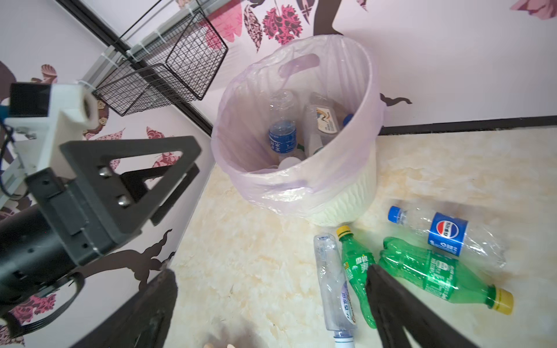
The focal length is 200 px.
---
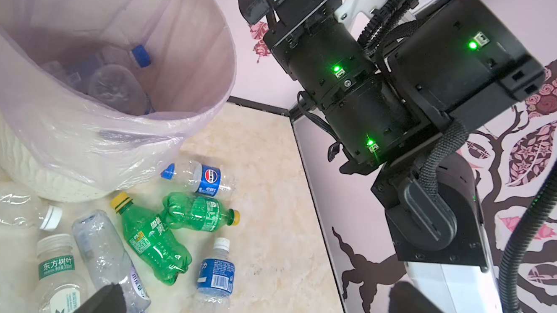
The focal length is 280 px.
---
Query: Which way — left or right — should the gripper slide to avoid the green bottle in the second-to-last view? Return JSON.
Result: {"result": "left"}
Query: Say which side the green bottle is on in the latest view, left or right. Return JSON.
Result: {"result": "left"}
